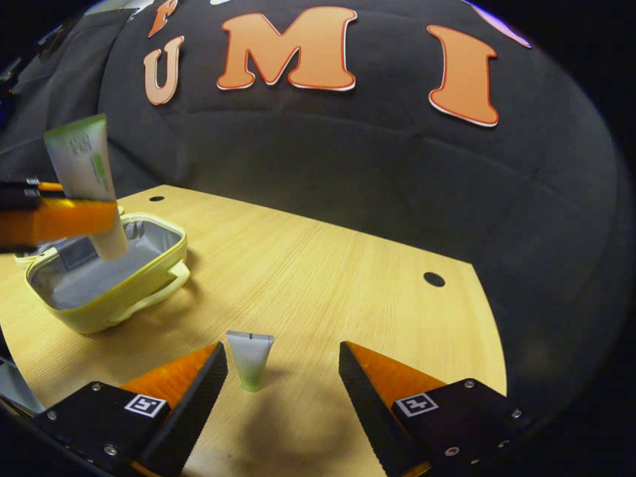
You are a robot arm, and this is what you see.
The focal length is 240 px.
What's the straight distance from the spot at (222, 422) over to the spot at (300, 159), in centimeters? Approx. 57.4 centimeters.
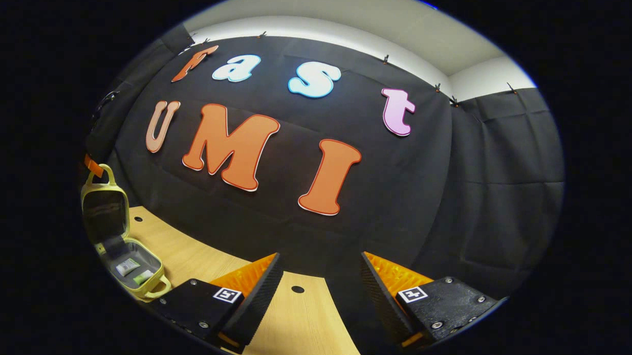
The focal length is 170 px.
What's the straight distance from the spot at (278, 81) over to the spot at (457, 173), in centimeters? Approx. 95.5 centimeters.
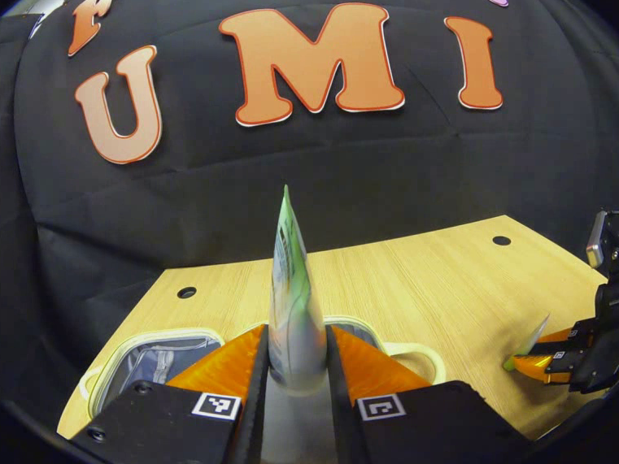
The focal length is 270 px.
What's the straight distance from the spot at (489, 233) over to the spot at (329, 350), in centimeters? Approx. 74.5 centimeters.
